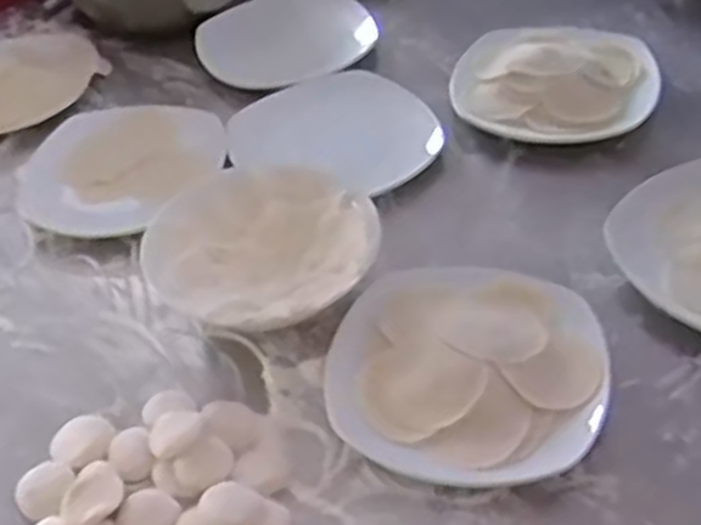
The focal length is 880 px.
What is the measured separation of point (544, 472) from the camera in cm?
54.3

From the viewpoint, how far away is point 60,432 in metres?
0.593

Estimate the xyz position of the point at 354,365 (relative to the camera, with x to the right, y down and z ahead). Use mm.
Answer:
(3, 71, 606)

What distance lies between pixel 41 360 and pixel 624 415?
426mm

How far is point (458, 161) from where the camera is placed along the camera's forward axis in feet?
2.638

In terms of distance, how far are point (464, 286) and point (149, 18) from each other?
56.4cm

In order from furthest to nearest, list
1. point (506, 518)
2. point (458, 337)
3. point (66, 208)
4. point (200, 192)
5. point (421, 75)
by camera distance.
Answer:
point (421, 75) > point (66, 208) > point (200, 192) > point (458, 337) > point (506, 518)

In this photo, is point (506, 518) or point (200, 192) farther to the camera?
point (200, 192)

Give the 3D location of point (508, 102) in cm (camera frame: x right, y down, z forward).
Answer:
(14.3, -14.6, 80.6)

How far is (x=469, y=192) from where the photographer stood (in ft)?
2.513

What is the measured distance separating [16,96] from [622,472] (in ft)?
2.290

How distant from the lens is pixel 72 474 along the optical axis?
575 mm

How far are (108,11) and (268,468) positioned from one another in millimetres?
650

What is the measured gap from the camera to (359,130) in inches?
32.53

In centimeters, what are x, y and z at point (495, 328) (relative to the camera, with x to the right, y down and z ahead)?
(10.1, 4.6, 61.7)

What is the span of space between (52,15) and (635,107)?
71.0cm

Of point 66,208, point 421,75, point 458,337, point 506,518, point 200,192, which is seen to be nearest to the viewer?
point 506,518

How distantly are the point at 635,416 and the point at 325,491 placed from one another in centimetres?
20.9

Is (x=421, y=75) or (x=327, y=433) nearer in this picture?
(x=327, y=433)

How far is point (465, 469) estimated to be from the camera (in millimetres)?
545

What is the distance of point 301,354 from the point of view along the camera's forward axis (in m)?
0.644

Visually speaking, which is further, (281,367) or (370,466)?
(281,367)

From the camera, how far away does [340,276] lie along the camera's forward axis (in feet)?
2.072
